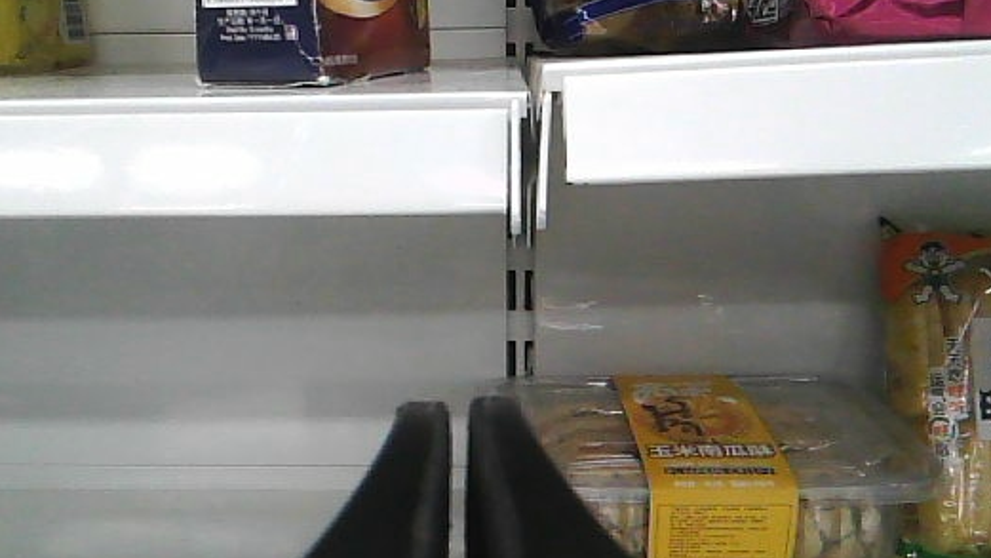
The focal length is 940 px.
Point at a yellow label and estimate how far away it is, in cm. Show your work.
Pixel: (723, 484)
Opposite edges: (651, 506), (795, 479)
Size in pixels = √((795 - 651)² + (506 - 479)²) = 147 px
Actual size ≈ 7.2 cm
Depth = focal length · actual size / size in pixels = 940 · 7.2 / 147 = 46.0 cm
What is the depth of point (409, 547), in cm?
8.1
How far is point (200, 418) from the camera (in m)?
0.65
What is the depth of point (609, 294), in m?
0.61
